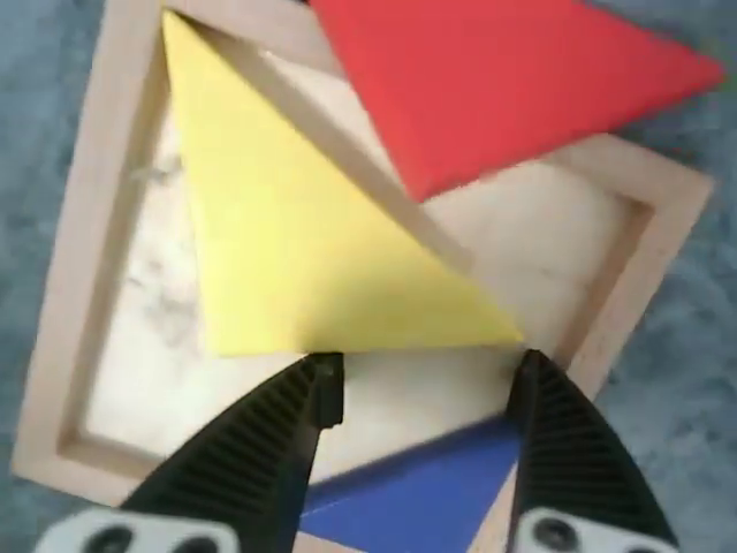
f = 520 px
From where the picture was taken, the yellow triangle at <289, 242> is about 11.6 centimetres away.
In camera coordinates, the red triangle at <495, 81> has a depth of 10.0 centimetres.
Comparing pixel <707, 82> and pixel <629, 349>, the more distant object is pixel <629, 349>.
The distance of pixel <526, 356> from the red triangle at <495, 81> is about 6.1 centimetres.
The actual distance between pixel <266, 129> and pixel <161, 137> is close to 2.4 centimetres.
